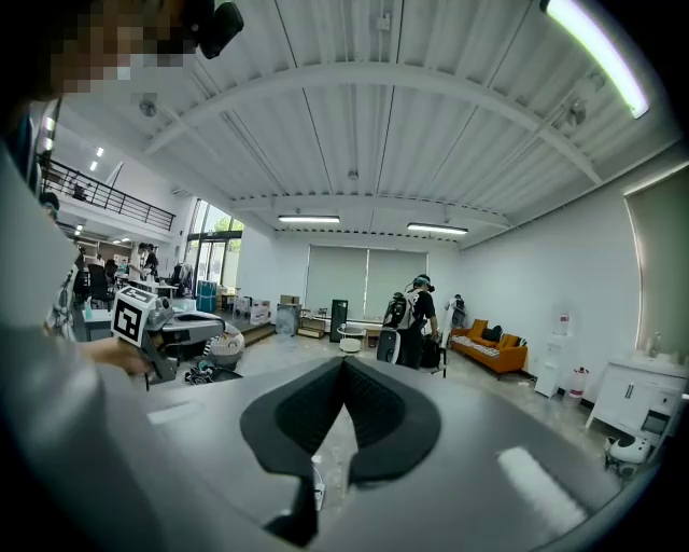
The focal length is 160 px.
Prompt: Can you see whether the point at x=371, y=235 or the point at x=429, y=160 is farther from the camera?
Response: the point at x=371, y=235

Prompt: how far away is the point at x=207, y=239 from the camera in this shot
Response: about 5.23 m

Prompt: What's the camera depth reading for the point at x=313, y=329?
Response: about 4.20 m

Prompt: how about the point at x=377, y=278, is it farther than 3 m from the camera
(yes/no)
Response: yes

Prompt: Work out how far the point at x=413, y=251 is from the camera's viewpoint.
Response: about 4.44 m

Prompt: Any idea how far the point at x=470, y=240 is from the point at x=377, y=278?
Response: about 2.75 m

